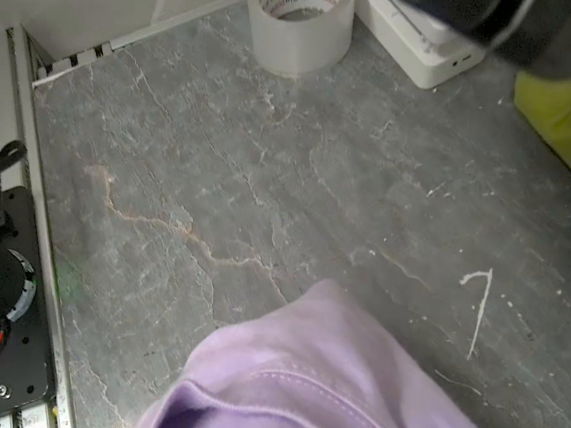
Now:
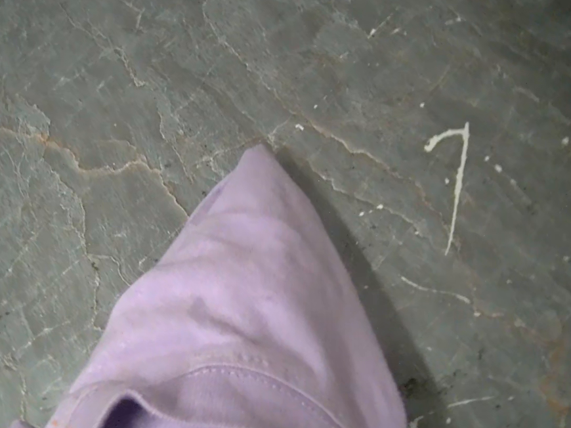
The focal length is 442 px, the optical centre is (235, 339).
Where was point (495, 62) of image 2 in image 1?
[515, 228]
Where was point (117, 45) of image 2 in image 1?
[245, 172]
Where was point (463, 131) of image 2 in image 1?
[487, 274]
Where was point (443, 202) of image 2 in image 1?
[469, 322]
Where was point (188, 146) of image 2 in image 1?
[291, 253]
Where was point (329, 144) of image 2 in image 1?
[392, 268]
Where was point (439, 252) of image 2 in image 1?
[463, 356]
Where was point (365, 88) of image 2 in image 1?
[421, 231]
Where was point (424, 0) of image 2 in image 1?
[469, 175]
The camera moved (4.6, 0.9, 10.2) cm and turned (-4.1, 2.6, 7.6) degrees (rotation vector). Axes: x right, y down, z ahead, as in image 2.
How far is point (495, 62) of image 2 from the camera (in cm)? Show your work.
In image 1: (515, 228)
Lens distortion: small, but non-square pixels can throw off triangulation
Depth by eye ~ 23.5 cm
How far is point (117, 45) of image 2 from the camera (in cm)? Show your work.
In image 1: (245, 172)
Lens distortion: small, but non-square pixels can throw off triangulation
Depth by eye ~ 27.9 cm
